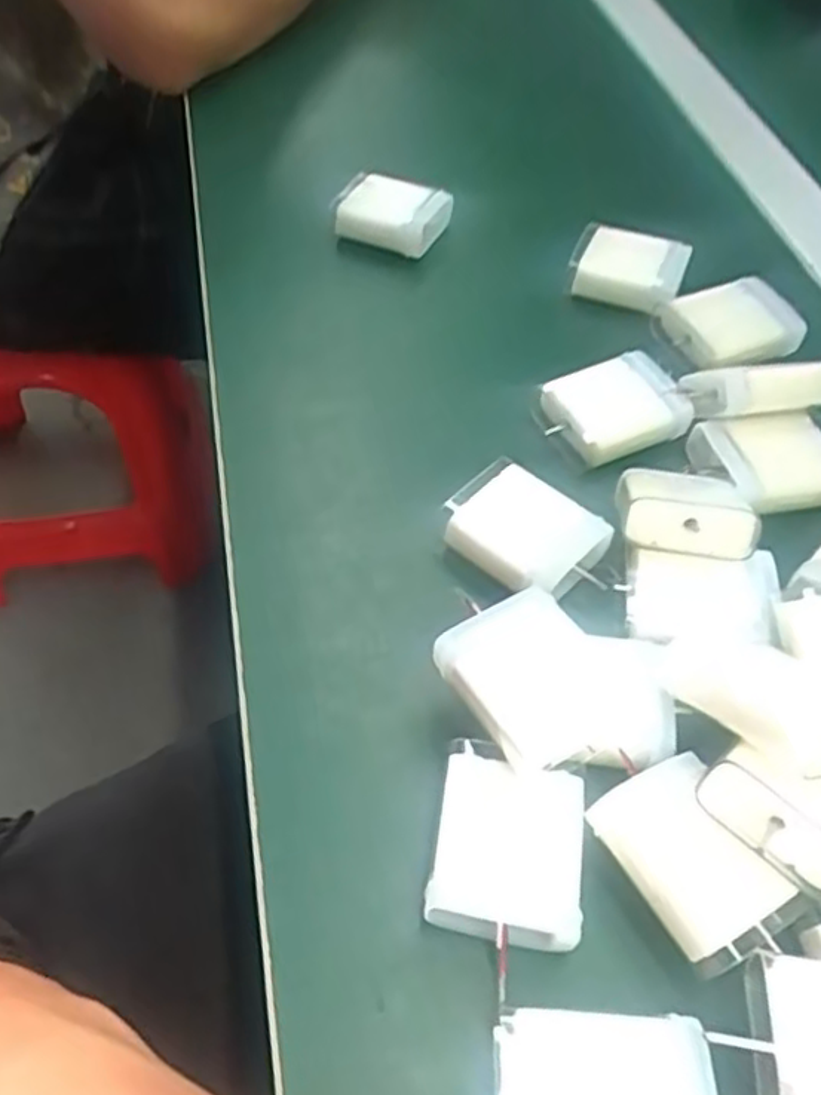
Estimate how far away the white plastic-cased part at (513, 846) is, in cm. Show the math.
Opposite edges: (471, 741), (471, 937)
Actual size ≈ 5.6 cm
Size in the image = 937 − 741 = 196 px
Focal length ≈ 880 px
Depth = focal length × actual size ÷ size in the image = 880 × 5.6 ÷ 196 = 25.1 cm
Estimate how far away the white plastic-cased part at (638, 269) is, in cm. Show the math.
Opposite edges: (572, 257), (681, 282)
Actual size ≈ 5.3 cm
Size in the image = √((681 − 572)² + (282 − 257)²) = 112 px
Depth = focal length × actual size ÷ size in the image = 880 × 5.3 ÷ 112 = 41.6 cm
